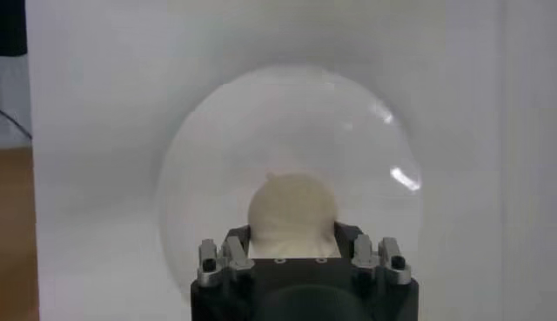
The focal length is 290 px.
**Find the distance between the plate at (218, 157) and the camera. In cm, please.**
31.6 cm

**Figure out whether the spot at (27, 126) or the spot at (231, 130) is nearer the camera.**
the spot at (231, 130)

**quick q: the spot at (365, 226) farther from cam than the spot at (150, 305)? Reply YES or NO.**
YES

